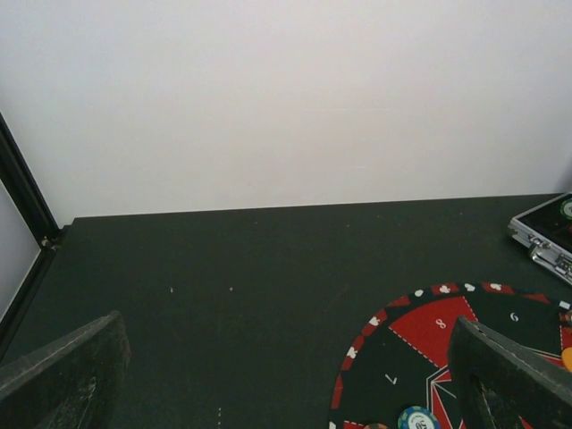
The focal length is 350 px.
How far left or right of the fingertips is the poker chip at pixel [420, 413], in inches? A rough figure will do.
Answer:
Laterally, the poker chip at pixel [420, 413] lies away from the gripper tips by 6 inches right.
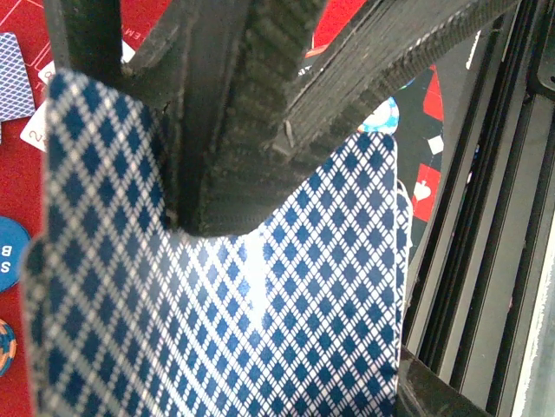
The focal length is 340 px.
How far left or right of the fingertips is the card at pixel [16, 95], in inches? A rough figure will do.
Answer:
Laterally, the card at pixel [16, 95] lies away from the gripper tips by 7 inches left.
